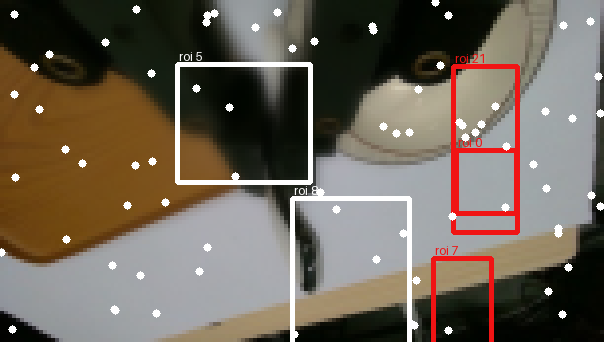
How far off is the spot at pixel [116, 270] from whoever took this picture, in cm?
40.1

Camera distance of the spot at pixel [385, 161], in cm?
25.3

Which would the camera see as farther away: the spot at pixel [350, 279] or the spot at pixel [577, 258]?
spot at pixel [577, 258]

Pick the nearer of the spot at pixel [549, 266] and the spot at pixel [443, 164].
spot at pixel [443, 164]

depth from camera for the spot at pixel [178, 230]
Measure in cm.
35.4

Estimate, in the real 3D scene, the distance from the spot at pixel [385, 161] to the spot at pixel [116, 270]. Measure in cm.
37.3

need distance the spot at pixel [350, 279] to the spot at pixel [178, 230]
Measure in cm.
22.0

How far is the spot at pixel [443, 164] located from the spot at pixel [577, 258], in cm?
131.9

